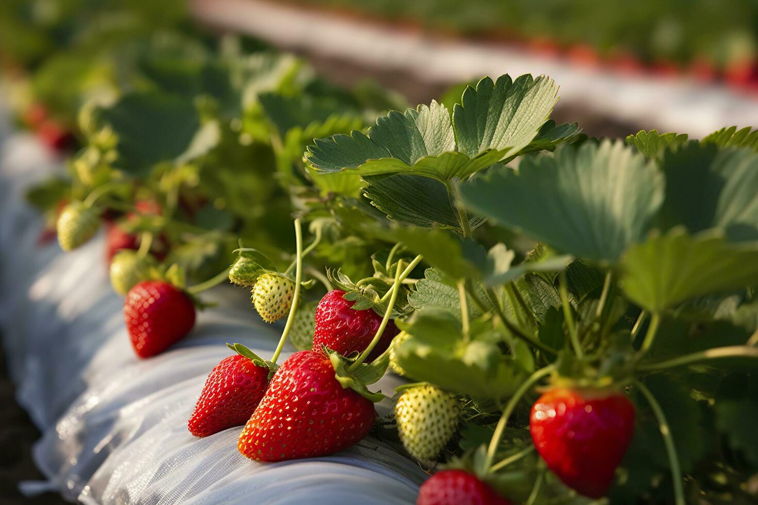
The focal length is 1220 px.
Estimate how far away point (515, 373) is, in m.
0.37
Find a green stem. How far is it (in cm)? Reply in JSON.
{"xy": [297, 290], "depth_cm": 43.8}
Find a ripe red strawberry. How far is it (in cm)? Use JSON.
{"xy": [306, 413], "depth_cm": 40.4}
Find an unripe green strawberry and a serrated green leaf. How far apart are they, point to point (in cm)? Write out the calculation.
Unripe green strawberry: at (426, 420), depth ≈ 38.7 cm
Serrated green leaf: at (440, 138), depth ≈ 42.6 cm
Gap across the image ≈ 9.3 cm
Depth gap = 42.6 − 38.7 = 3.9 cm
Straight-line distance = √(gap across the image² + depth gap²) = √(9.3² + 3.9²) = 10.1 cm
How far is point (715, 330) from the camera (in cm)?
36.8
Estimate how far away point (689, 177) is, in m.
0.37
